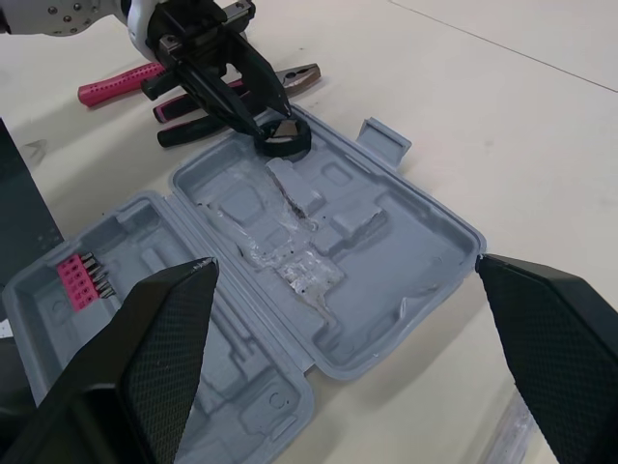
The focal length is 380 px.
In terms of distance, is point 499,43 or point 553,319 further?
point 499,43

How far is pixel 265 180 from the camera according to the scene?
283mm

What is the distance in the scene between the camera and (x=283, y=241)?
0.823 ft

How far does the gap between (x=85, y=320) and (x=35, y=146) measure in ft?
0.782

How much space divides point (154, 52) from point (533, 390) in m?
0.294

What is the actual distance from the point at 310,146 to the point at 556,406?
0.812 feet

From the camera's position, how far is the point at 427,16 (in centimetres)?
40.1

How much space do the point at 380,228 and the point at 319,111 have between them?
0.474 ft

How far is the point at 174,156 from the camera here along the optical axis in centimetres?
32.9

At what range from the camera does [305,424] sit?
18.0 centimetres

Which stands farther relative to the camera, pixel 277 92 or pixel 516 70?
pixel 516 70

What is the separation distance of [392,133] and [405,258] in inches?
3.40

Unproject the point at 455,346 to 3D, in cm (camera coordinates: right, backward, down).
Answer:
(8.2, -21.1, 6.4)

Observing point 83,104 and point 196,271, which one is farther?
point 83,104

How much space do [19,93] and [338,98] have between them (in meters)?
0.366

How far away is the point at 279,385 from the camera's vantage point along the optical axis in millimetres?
198

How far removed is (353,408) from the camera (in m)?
0.198

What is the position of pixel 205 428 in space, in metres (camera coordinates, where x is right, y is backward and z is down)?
(-0.053, -0.192, 0.100)

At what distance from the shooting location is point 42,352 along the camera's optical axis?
0.225 metres

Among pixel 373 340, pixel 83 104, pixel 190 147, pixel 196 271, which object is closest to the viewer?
pixel 196 271

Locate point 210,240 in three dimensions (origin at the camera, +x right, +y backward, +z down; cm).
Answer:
(-6.5, -25.0, 0.5)

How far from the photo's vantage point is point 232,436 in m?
0.189

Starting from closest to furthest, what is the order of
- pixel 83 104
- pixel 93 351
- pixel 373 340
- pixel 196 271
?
pixel 93 351 < pixel 196 271 < pixel 373 340 < pixel 83 104
